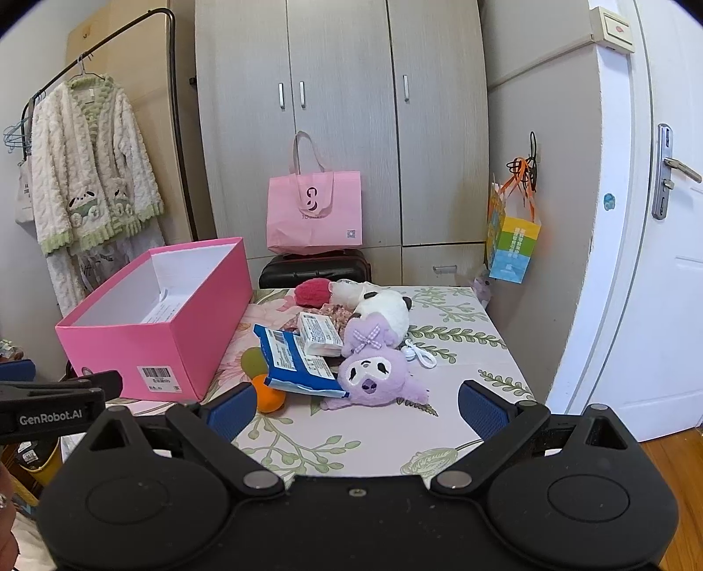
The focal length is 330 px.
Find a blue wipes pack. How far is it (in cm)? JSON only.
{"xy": [294, 371], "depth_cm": 31.2}
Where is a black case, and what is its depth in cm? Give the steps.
Location: (286, 270)
Opposite edges: (261, 272), (369, 264)
Apparent size = √((369 - 261)² + (272 - 264)²) = 108 px
Physical size ≈ 36.0 cm
Distance = focal length · physical size / apparent size = 330 · 36.0 / 108 = 110.0 cm
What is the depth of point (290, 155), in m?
1.043
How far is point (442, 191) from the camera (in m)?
1.131
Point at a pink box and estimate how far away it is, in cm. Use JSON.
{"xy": [169, 302], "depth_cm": 56.2}
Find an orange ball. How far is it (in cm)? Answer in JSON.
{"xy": [269, 399], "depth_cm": 30.7}
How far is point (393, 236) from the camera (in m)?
1.209
